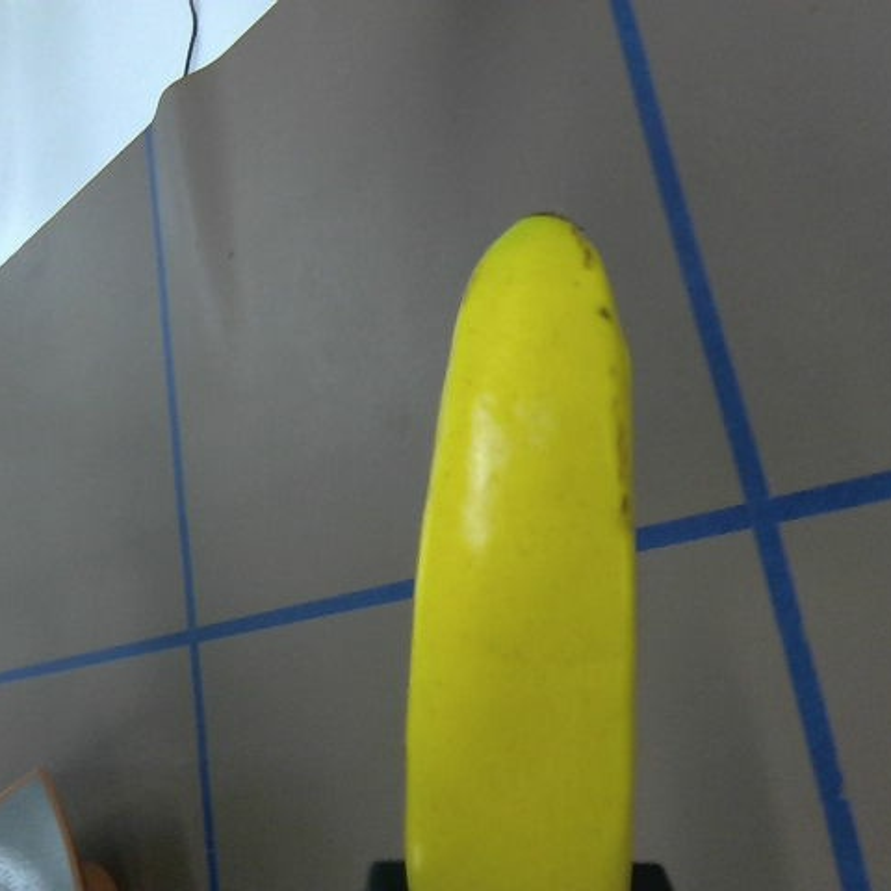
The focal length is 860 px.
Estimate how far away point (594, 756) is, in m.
0.108
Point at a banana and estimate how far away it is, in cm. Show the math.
Pixel: (522, 676)
Endpoints: (420, 553), (633, 553)
Span in pixels = 633 - 420 = 213 px
True span ≈ 2.9 cm
Distance from the camera = focal length · true span / span in pixels = 860 · 2.9 / 213 = 11.7 cm
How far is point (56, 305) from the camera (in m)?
0.759
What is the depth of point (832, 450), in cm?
31.5
